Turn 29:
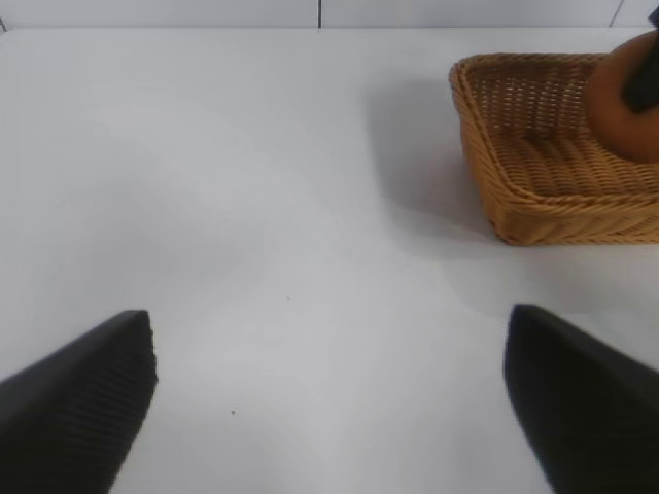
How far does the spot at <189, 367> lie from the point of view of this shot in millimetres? roughly 381 millimeters
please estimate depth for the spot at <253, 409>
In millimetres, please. roughly 364 millimeters
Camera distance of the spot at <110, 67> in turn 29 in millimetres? roughly 610 millimeters
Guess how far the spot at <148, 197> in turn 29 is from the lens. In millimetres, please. roughly 487 millimeters
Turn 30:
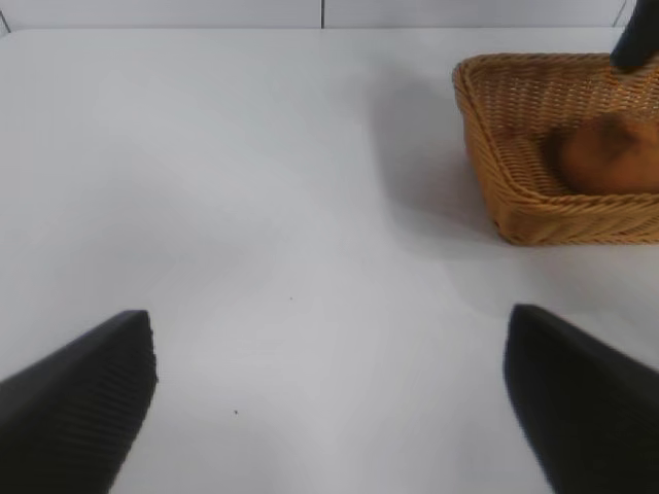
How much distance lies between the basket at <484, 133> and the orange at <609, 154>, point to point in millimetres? roughly 117 millimeters
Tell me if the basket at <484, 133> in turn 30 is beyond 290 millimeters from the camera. yes
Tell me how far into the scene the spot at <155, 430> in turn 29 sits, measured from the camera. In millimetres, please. roughly 352 millimeters
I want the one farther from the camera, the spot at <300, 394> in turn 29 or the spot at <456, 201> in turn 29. the spot at <456, 201> in turn 29
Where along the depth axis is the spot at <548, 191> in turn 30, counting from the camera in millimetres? roughly 495 millimeters
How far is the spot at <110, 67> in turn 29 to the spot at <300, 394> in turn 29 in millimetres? roughly 449 millimeters
